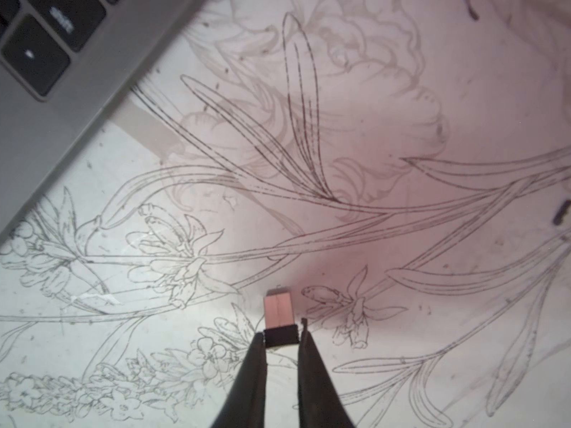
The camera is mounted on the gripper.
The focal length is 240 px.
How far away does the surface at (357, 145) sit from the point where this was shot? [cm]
9.1cm
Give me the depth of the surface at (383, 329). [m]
0.112m
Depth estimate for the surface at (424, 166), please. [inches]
3.7in
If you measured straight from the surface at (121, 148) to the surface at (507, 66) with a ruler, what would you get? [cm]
14.2cm
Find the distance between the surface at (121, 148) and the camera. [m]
0.090m
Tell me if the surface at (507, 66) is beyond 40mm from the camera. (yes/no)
yes
